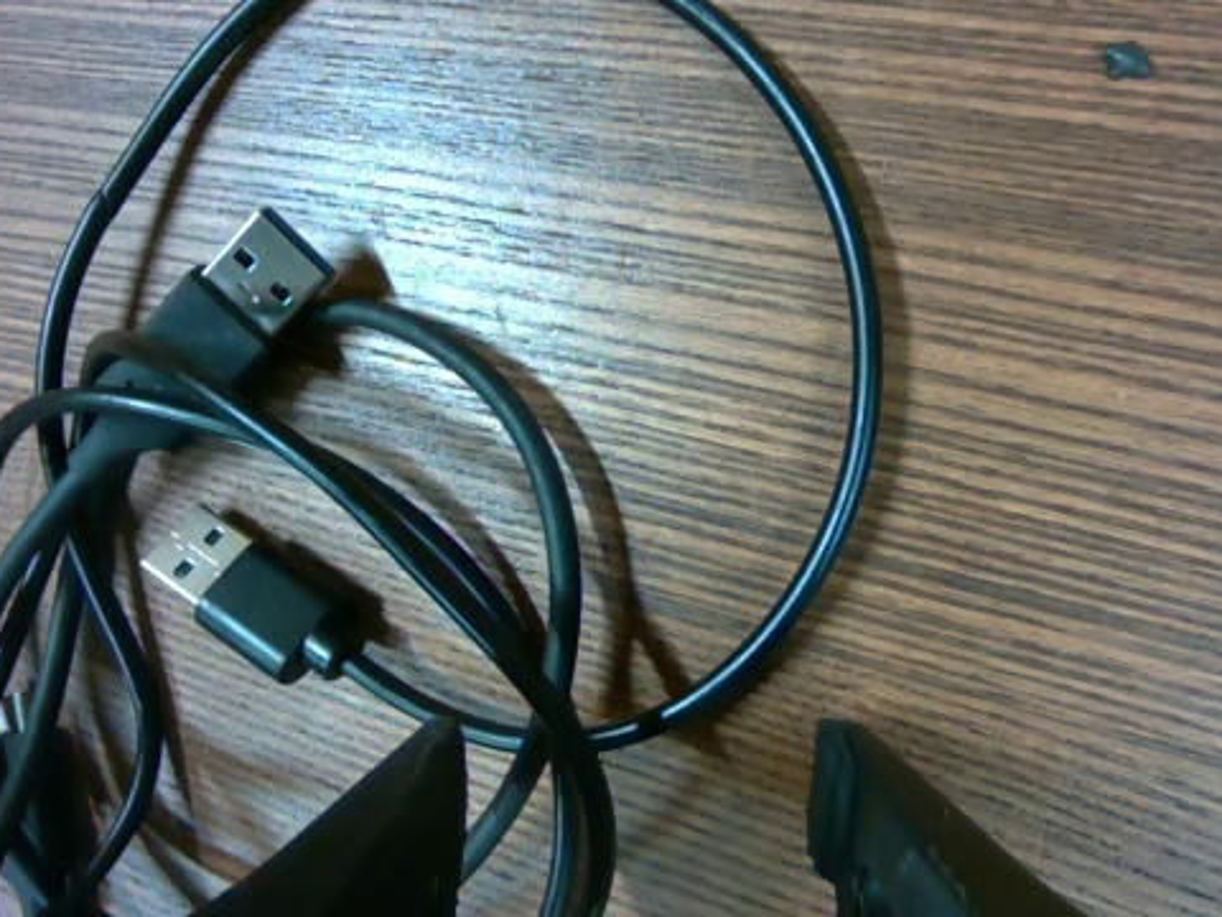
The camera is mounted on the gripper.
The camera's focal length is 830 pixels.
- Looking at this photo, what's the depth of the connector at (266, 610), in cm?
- 11.3 centimeters.
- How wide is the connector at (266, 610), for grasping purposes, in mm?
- 13 millimeters.
